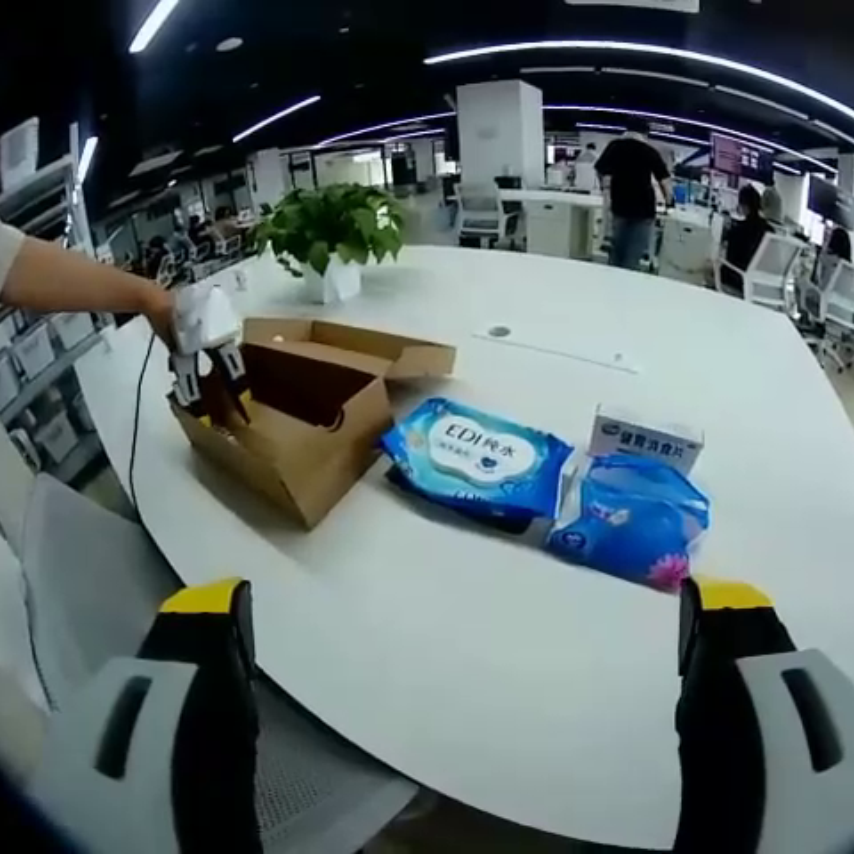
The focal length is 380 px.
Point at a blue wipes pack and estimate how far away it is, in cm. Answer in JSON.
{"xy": [481, 463], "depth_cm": 35.0}
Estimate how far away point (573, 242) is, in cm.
294.3
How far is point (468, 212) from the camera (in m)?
3.148
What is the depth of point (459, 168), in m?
4.820
